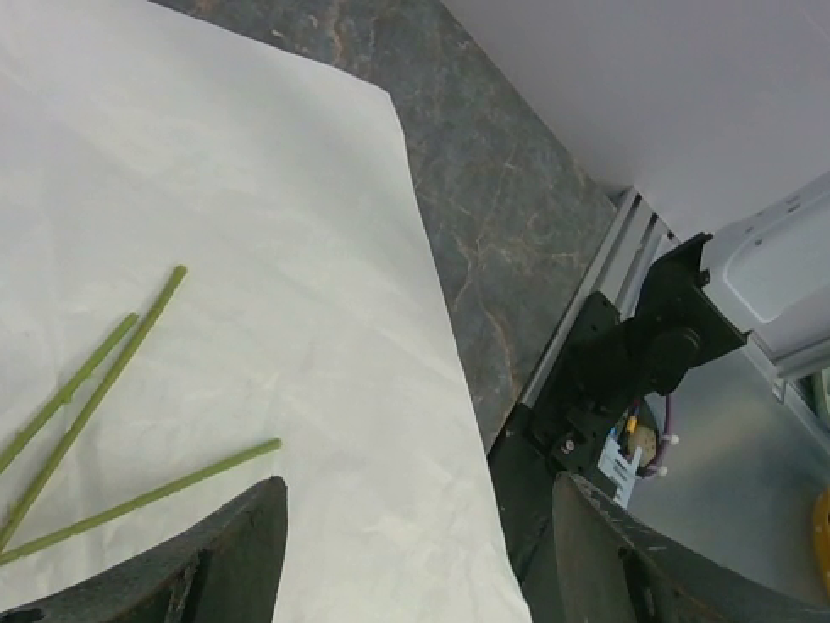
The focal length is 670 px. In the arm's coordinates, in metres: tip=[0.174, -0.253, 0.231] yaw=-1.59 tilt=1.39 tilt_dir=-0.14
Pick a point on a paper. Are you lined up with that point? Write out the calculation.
Paper: pixel (71, 148)
Where the gripper would land, going straight down: (166, 622)
Offset right in the image ~ -0.097 m
Offset up in the image ~ 0.245 m
Image right, in the arm's axes = (cos(yaw), sin(yaw)) = (cos(-1.59), sin(-1.59)) = (-0.019, -1.000)
Image up, in the arm's axes = (-sin(yaw), cos(yaw)) = (1.000, -0.019)
Move = offset right * image right + offset up * image up = -0.097 * (-0.019, -1.000) + 0.245 * (1.000, -0.019) = (0.247, 0.092) m
New position = tip + move = (0.174, -0.253) + (0.247, 0.092) = (0.421, -0.161) m
Length of the move = sqrt(0.247**2 + 0.092**2) = 0.264 m
Lined up (within 0.02 m)? 0.264 >= 0.02, so no
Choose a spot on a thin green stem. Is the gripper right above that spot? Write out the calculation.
Thin green stem: pixel (65, 393)
Where the gripper would land, going straight down: (166, 622)
Offset right in the image ~ -0.067 m
Offset up in the image ~ 0.100 m
Image right, in the arm's axes = (cos(yaw), sin(yaw)) = (cos(-1.59), sin(-1.59)) = (-0.019, -1.000)
Image up, in the arm's axes = (-sin(yaw), cos(yaw)) = (1.000, -0.019)
Move = offset right * image right + offset up * image up = -0.067 * (-0.019, -1.000) + 0.100 * (1.000, -0.019) = (0.101, 0.065) m
New position = tip + move = (0.174, -0.253) + (0.101, 0.065) = (0.275, -0.188) m
Length of the move = sqrt(0.101**2 + 0.065**2) = 0.120 m
Lined up (within 0.02 m)? 0.120 >= 0.02, so no
